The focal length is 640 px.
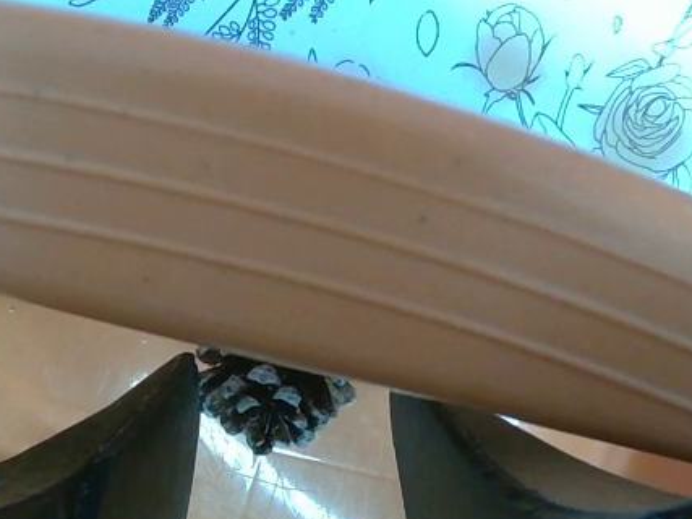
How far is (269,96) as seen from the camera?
5.0 cm

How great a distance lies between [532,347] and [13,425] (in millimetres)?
163

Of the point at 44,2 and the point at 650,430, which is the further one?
the point at 44,2

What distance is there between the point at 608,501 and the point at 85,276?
0.178 feet

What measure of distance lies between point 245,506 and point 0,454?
2.85 inches

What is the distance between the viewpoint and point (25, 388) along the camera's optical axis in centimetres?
16.7

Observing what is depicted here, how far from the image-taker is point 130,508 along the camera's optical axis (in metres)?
0.084

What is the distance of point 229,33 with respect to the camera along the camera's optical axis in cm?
14.8

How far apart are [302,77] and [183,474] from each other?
0.310ft

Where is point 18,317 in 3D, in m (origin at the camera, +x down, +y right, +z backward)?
(0.015, -0.087, -0.161)

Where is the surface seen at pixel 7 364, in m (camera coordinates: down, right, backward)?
(0.028, -0.092, -0.165)

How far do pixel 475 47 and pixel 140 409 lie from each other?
4.32 inches

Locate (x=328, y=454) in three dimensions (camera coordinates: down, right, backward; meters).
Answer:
(0.055, -0.005, -0.178)

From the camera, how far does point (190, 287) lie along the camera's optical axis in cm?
5.3

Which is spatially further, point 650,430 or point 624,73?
point 624,73

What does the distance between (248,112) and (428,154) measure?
0.048ft

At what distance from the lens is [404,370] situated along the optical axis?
0.057 m

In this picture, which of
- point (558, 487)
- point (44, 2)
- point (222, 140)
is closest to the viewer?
point (222, 140)

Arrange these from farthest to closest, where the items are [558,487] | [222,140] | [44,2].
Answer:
[44,2], [558,487], [222,140]

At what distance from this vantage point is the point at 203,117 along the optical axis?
1.97 inches

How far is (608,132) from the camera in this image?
159mm

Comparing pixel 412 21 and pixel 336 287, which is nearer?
pixel 336 287

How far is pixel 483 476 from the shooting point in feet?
0.256
